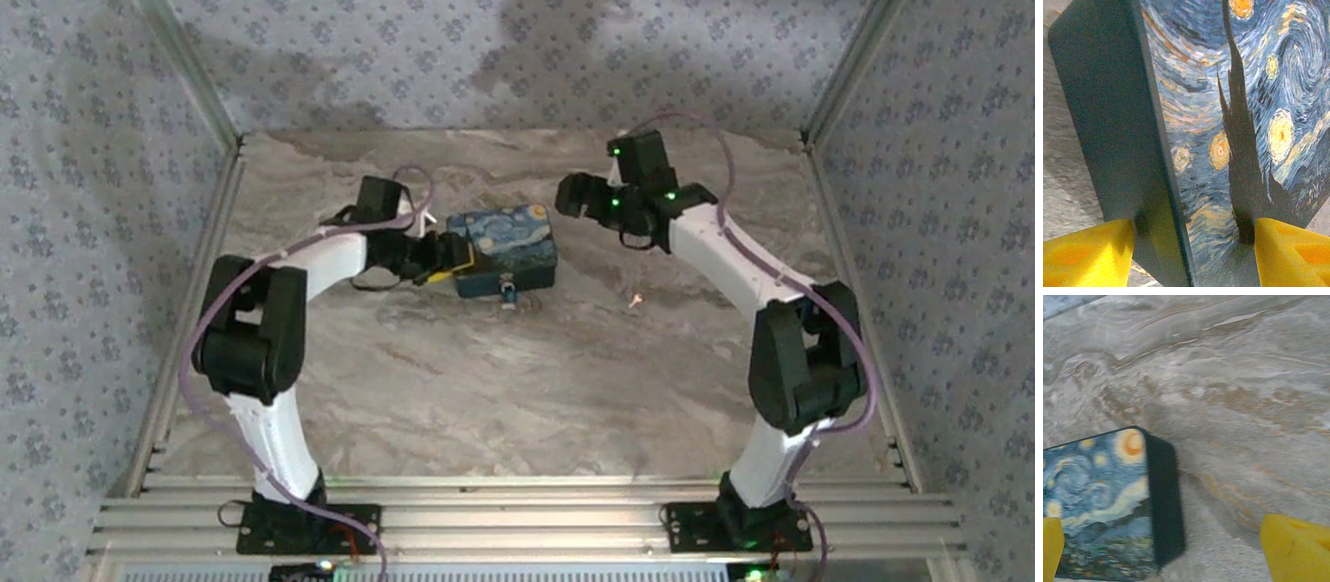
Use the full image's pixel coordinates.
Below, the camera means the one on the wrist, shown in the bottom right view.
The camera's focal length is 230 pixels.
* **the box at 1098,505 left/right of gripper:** left
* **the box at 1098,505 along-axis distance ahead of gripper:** 10 centimeters
